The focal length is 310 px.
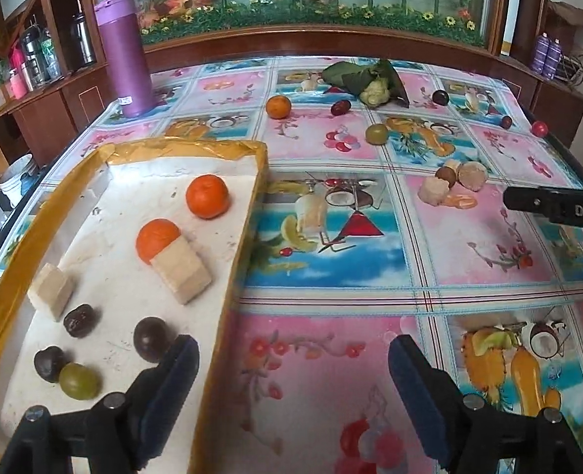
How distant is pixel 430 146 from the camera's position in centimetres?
32.1

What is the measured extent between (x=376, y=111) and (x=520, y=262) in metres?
0.273

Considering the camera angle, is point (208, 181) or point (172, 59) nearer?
point (208, 181)

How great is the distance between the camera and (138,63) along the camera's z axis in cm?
37.6

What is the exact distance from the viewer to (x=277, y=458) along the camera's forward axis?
0.126m

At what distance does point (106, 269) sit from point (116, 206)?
76 mm

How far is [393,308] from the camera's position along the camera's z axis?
185 millimetres

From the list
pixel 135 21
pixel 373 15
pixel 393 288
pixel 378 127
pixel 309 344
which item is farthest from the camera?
pixel 373 15

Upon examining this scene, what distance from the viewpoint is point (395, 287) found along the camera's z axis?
197 mm

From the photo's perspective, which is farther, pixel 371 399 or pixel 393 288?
pixel 393 288

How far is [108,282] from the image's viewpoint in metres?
0.203

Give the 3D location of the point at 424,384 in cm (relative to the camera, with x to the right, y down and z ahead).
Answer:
(4.0, 4.3, 7.7)

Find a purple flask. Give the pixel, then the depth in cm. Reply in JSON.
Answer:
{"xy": [124, 50], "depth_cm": 34.5}

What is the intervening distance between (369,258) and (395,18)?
1281 millimetres

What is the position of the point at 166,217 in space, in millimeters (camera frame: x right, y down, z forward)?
(-108, -18, 248)

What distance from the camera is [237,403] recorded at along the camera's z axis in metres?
0.147

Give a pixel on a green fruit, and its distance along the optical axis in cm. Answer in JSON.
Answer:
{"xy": [79, 381], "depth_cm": 13.4}

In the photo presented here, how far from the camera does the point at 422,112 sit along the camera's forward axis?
0.387m

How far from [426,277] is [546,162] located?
33.1 centimetres
